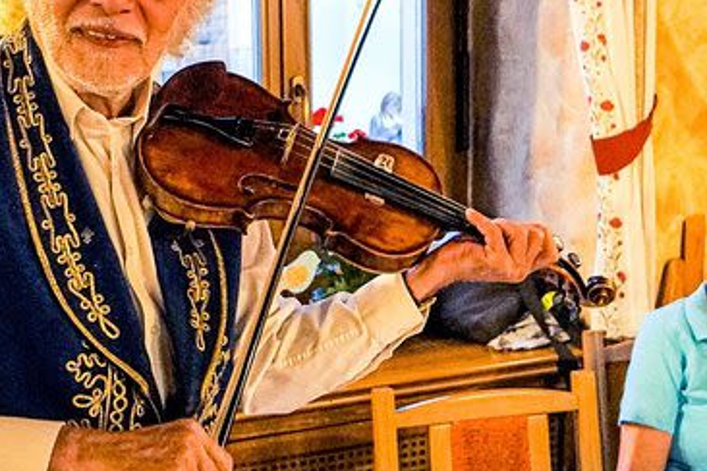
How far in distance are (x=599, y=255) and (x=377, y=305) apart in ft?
4.22

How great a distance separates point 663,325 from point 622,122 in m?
0.75

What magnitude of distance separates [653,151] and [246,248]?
172 cm

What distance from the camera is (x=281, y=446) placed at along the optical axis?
8.06ft

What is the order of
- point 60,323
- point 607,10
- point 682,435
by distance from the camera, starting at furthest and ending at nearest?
point 607,10
point 682,435
point 60,323

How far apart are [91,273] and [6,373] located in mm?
151

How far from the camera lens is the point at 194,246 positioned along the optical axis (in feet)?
4.60

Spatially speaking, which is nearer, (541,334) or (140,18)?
(140,18)

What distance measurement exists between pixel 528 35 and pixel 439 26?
0.94 ft

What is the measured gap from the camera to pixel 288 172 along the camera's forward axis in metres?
1.53

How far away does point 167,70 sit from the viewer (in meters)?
2.65

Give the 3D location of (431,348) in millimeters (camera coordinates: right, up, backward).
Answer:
(218, -312, -2769)

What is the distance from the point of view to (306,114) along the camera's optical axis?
107 inches

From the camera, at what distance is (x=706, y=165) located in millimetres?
2972

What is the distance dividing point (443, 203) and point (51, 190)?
0.60 meters

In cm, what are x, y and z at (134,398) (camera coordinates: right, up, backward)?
(-27, -20, -128)

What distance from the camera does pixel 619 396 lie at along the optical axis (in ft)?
8.86

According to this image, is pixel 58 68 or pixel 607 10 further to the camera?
pixel 607 10

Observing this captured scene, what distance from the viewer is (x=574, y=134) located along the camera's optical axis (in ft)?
9.03

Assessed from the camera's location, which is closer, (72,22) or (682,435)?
(72,22)

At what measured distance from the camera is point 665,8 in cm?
285

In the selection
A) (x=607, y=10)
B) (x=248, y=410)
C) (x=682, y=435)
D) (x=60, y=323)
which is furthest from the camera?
(x=607, y=10)

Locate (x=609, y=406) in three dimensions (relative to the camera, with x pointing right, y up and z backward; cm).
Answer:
(67, -45, -260)
